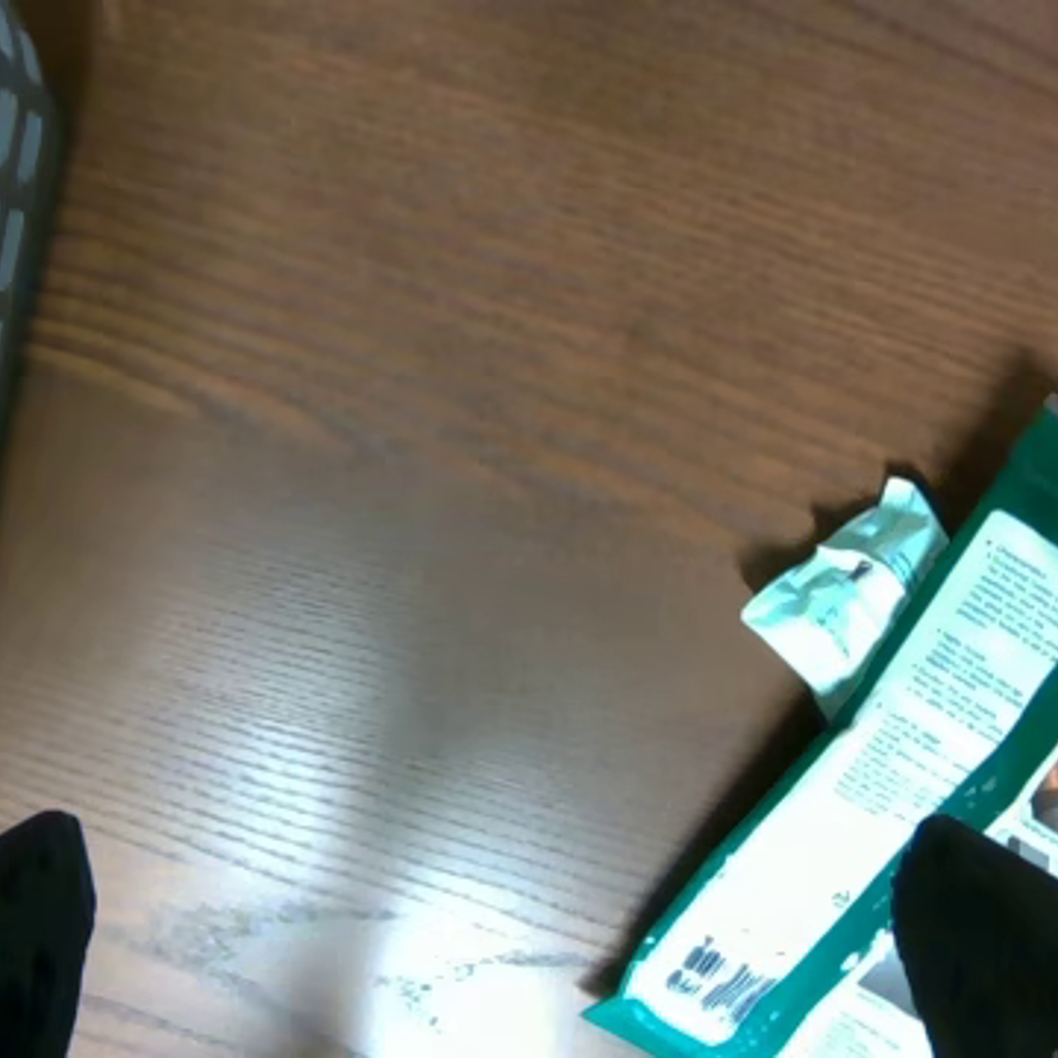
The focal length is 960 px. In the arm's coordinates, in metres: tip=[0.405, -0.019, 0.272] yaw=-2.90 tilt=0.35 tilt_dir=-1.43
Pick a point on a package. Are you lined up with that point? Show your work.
Package: pixel (821, 615)
Where the gripper would land: (453, 536)
Error right in the picture ≈ 0.137 m
Error up in the picture ≈ -0.025 m
Picture right, in the arm's axes = (cos(yaw), sin(yaw)) = (cos(-2.90), sin(-2.90)) = (-0.971, -0.239)
Picture up, in the arm's axes = (-sin(yaw), cos(yaw)) = (0.239, -0.971)
Move = error right * picture right + error up * picture up = 0.137 * (-0.971, -0.239) + (-0.025) * (0.239, -0.971) = (-0.139, -0.008) m
New position = tip + move = (0.405, -0.019) + (-0.139, -0.008) = (0.266, -0.027) m
Length of the move = sqrt((-0.139)^2 + (-0.008)^2) = 0.139 m
Lined up (within 0.02 m)? 0.139 >= 0.02, so no
